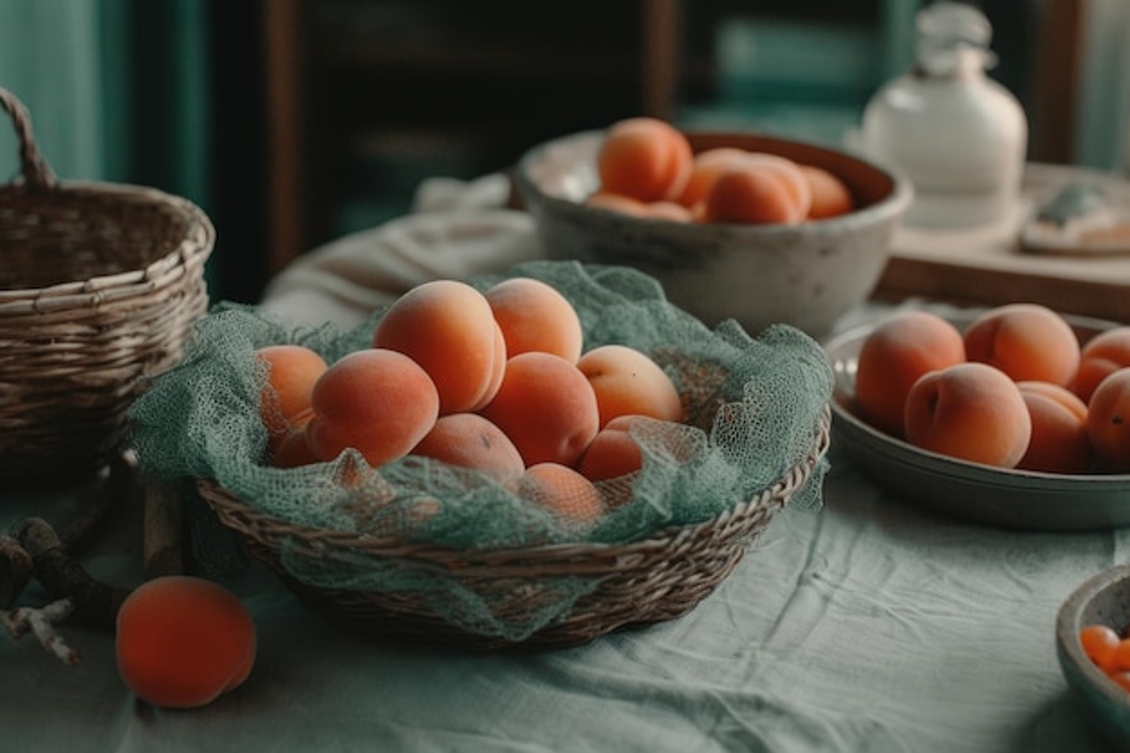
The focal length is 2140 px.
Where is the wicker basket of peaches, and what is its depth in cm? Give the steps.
Position in the image: (495, 452)
Opposite edges: (138, 452), (825, 446)
Apparent span = √((825 - 138)² + (452 - 446)²) = 687 px
Real span ≈ 29.3 cm
Depth = focal length × real span / apparent span = 2140 × 29.3 / 687 = 91.3 cm
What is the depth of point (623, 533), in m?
0.869
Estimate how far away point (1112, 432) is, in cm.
102.9
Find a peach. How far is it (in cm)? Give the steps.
Position in the image: (183, 641)
Opposite edges: (114, 638), (255, 645)
Apparent span = √((255 - 114)² + (645 - 638)²) = 141 px
Real span ≈ 5.7 cm
Depth = focal length × real span / apparent span = 2140 × 5.7 / 141 = 86.5 cm
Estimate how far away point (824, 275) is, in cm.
122.7
